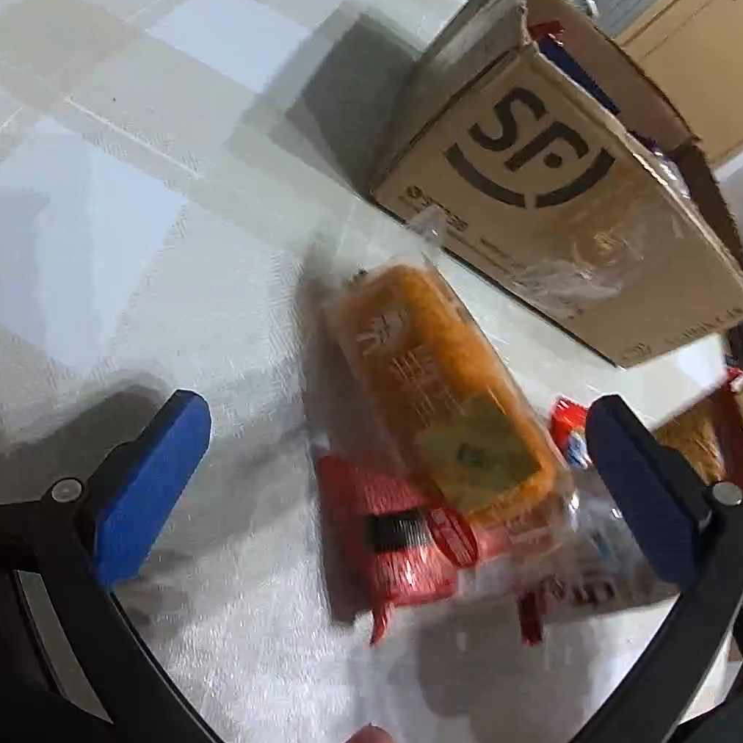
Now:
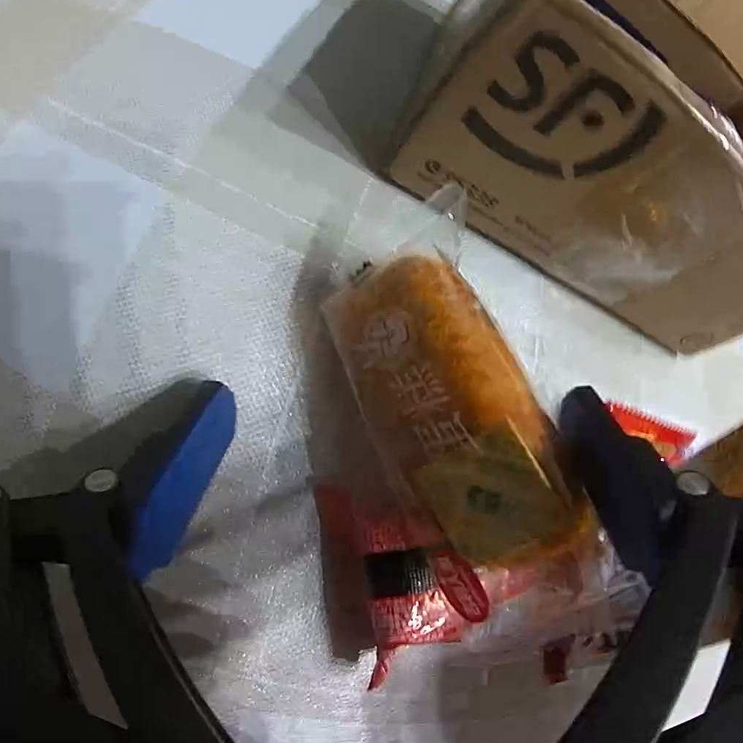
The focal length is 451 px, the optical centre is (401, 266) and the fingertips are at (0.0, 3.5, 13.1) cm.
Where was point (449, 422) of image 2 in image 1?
[440, 395]
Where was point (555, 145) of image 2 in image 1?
[520, 180]
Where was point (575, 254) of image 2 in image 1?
[531, 273]
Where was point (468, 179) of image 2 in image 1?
[443, 204]
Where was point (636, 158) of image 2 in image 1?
[587, 194]
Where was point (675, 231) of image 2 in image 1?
[618, 256]
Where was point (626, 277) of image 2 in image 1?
[574, 294]
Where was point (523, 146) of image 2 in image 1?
[493, 179]
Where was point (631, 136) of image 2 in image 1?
[584, 175]
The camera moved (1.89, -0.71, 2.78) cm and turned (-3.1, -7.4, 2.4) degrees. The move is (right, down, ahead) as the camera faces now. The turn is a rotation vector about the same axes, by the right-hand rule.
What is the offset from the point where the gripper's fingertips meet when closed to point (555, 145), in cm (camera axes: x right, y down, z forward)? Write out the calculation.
Same point in image 1: (520, 180)
Lens distortion: too large to triangulate
Depth by eye ≈ 15.9 cm
Right of the camera ≈ 5.8 cm
Down from the camera ≈ -4.6 cm
From the fingertips = (right, down, depth) - fingertips = (5.8, -4.6, 15.9) - (0.0, 3.5, 13.1) = (5.8, -8.1, 2.8) cm
Between the fingers? no
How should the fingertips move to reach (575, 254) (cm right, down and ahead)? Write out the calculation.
Same point in image 1: (531, 273)
Lens distortion: too large to triangulate
Depth by eye ≈ 20.4 cm
Right of the camera ≈ 8.3 cm
Down from the camera ≈ -0.6 cm
From the fingertips = (right, down, depth) - fingertips = (8.3, -0.6, 20.4) - (0.0, 3.5, 13.1) = (8.3, -4.1, 7.3) cm
Between the fingers? no
